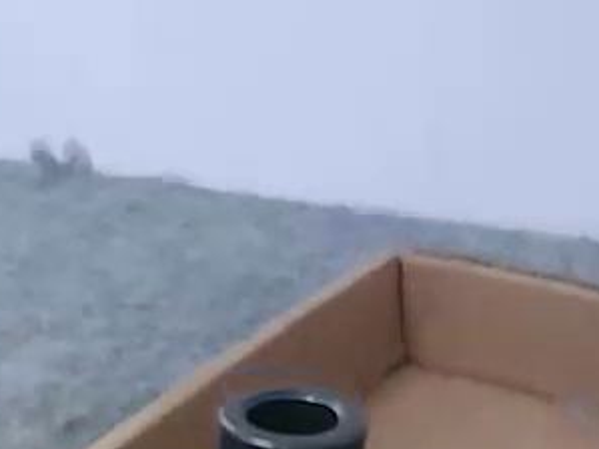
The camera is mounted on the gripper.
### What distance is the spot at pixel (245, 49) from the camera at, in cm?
45.8 cm

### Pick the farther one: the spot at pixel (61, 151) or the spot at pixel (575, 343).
The spot at pixel (61, 151)

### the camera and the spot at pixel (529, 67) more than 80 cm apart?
No

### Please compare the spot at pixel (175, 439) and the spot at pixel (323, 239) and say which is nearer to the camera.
The spot at pixel (175, 439)

